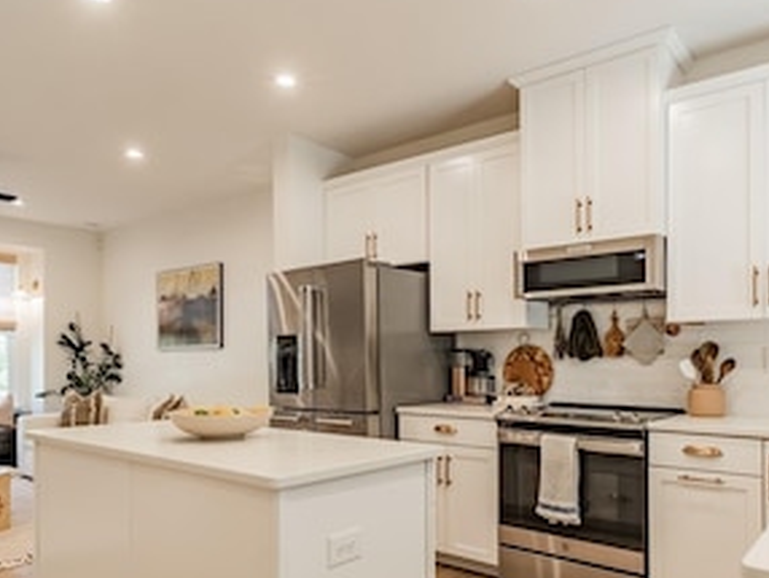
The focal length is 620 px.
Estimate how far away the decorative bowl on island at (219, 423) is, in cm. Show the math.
Edge pixels: (169, 421), (269, 421)
Real size ≈ 34.3 cm
Apparent size = 269 - 169 = 100 px
Depth = focal length * real size / apparent size = 620 * 34.3 / 100 = 212.7 cm
